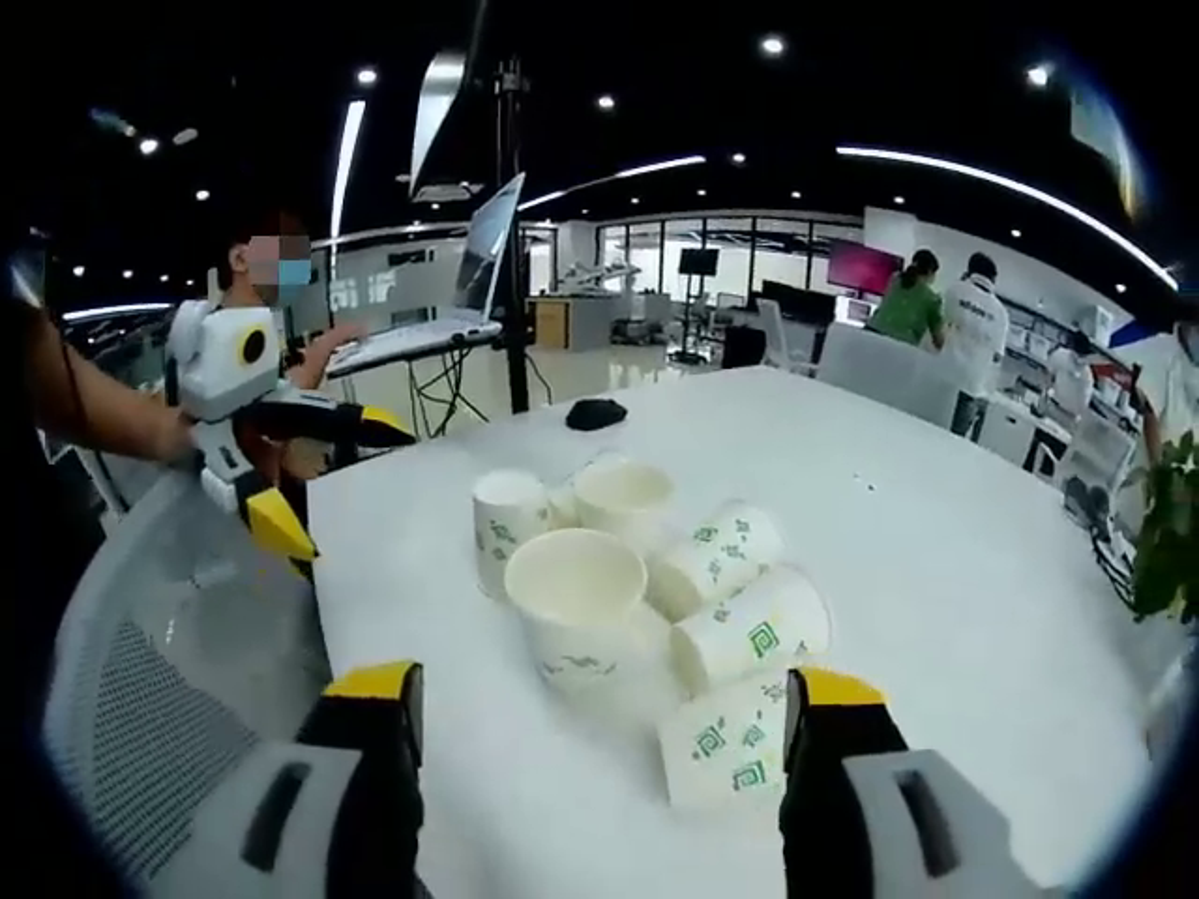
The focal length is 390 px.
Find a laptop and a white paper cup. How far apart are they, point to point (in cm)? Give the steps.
Laptop: pixel (394, 345), depth ~ 52.6 cm
White paper cup: pixel (576, 581), depth ~ 20.8 cm
Gap in the image plane ~ 40.9 cm
Depth gap = 52.6 - 20.8 = 31.8 cm
Straight-line distance = sqrt(gap in the image plane**2 + depth gap**2) = sqrt(40.9**2 + 31.8**2) = 51.8 cm
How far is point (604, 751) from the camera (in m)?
0.19
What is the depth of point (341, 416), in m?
0.25
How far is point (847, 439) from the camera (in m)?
0.61
